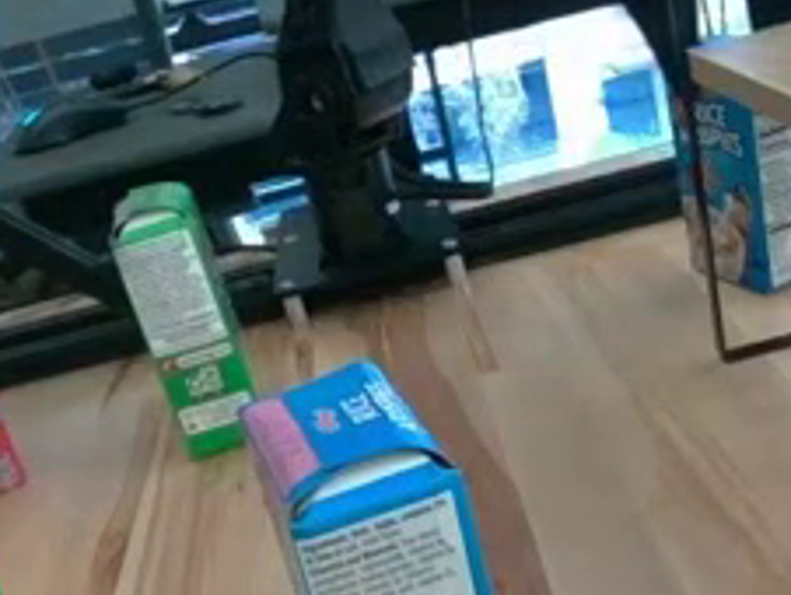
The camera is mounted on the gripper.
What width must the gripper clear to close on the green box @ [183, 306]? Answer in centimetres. About 4.4 cm across.
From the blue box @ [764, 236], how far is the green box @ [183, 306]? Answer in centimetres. They're about 29.6 cm apart.
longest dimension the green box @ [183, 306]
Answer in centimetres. 13.4 cm end to end.
